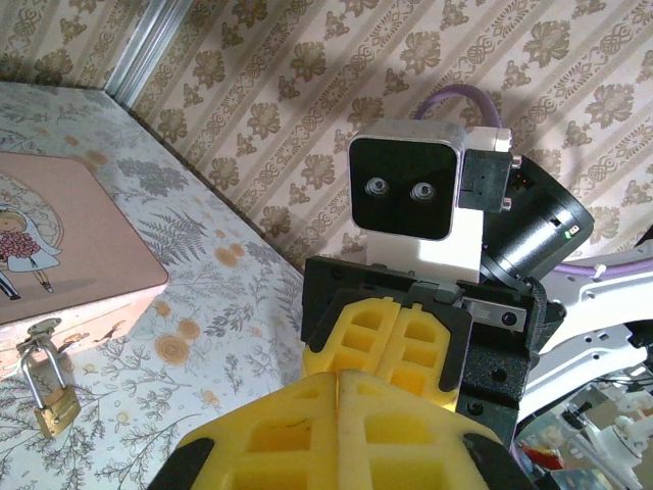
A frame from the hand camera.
Relative to the camera, the spot at <300, 216> sits at a depth of 79.0 cm.
The distance of the spot at <300, 216> from the spot at <299, 205> is about 2.3 cm.
The camera is separated from the spot at <299, 205> by 78.5 cm.
Given the spot at <228, 394> and the spot at <609, 208>, the farther one from the lens is the spot at <609, 208>.
Between the spot at <373, 251> and the spot at <280, 38>, the one lying at greater depth is the spot at <280, 38>.
